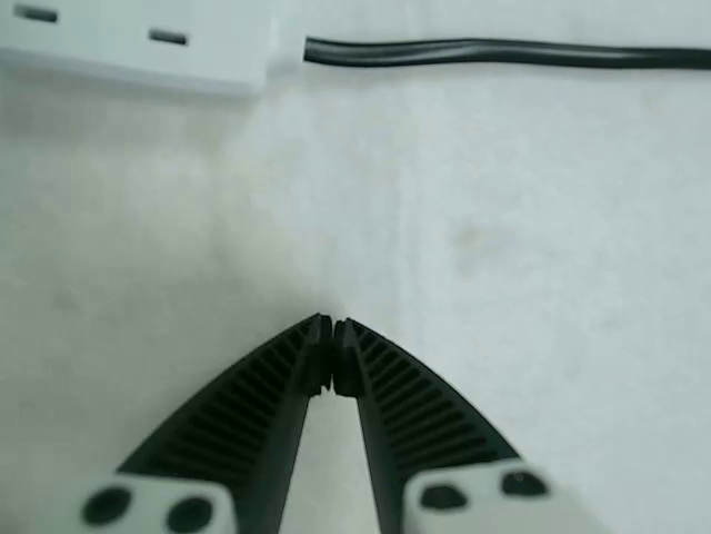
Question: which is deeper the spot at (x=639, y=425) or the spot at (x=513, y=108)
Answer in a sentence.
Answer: I think the spot at (x=639, y=425).

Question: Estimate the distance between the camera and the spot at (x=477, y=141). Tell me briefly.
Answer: About 0.154 m.

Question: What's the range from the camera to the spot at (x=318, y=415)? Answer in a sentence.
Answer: It's about 0.155 m away.

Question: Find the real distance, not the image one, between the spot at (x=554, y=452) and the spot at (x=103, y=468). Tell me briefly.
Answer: Straight line: 0.147 m.

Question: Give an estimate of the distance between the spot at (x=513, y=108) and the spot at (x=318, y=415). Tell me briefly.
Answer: approx 0.112 m

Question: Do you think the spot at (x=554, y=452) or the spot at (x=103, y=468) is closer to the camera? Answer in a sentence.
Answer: That's the spot at (x=103, y=468).

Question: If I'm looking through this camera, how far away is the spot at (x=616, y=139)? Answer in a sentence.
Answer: Its depth is about 0.163 m.

